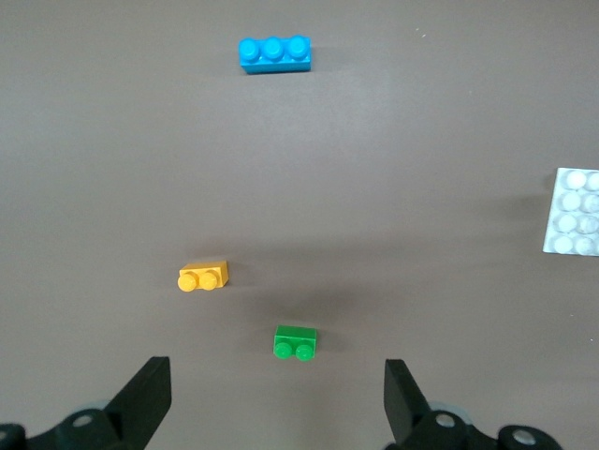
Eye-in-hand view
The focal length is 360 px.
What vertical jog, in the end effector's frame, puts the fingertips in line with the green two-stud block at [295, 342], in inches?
down by 5.5 inches
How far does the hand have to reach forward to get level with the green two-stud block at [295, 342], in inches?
roughly 14.4 inches
